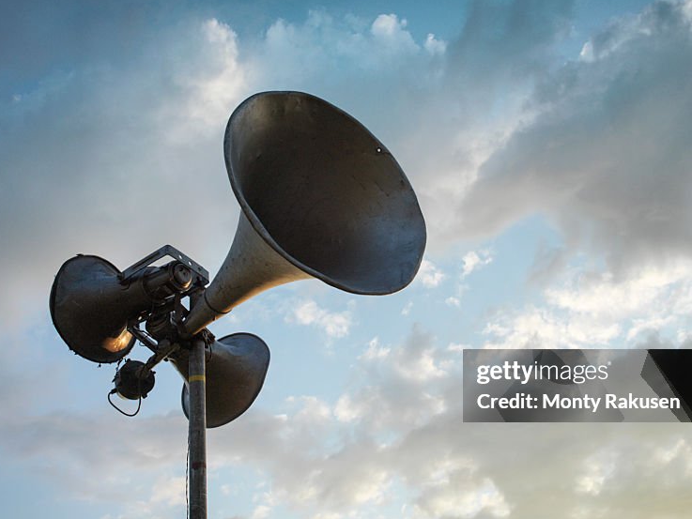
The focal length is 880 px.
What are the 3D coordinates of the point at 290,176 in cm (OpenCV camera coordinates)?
(-64, -96, 1023)

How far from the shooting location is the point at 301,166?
10.3 metres

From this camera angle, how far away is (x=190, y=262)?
10.9 meters

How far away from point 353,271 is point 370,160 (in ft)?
4.66

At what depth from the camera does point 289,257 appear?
892 cm

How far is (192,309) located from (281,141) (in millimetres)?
2318

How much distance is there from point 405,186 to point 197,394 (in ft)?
11.4

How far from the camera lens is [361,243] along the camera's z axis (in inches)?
404

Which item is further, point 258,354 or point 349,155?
point 258,354

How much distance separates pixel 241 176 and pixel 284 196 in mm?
745

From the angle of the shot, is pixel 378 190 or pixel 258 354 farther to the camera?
pixel 258 354

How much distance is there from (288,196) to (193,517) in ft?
12.2

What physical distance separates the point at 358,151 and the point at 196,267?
2473 mm

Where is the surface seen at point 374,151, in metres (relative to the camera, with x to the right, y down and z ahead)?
(0.33, -1.28, 10.42)

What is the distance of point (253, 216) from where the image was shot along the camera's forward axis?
339 inches

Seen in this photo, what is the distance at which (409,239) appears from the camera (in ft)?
33.5

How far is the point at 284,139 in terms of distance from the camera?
10.1 m

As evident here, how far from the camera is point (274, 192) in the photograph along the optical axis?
10179 millimetres

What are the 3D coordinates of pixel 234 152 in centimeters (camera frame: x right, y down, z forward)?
(-118, -113, 935)

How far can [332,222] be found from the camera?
10.4 m

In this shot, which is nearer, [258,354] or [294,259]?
[294,259]
